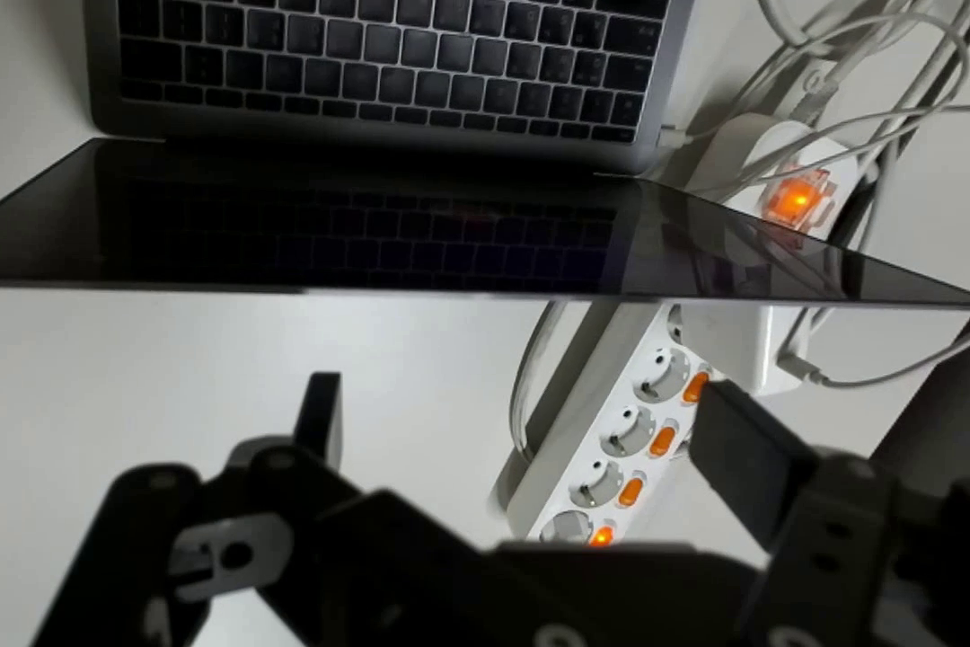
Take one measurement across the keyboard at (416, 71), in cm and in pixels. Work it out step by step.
True size ≈ 27.5 cm
Edges: (121, 71), (651, 71)
Apparent size = 651 - 121 = 530 px
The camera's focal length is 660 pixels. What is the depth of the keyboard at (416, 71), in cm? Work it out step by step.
Depth = focal length · true size / apparent size = 660 · 27.5 / 530 = 34.2 cm
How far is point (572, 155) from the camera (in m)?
0.374
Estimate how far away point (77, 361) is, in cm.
37.4
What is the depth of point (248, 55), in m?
0.319
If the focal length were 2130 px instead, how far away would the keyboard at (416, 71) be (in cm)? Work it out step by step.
Depth = focal length · true size / apparent size = 2130 · 27.5 / 530 = 110.5 cm
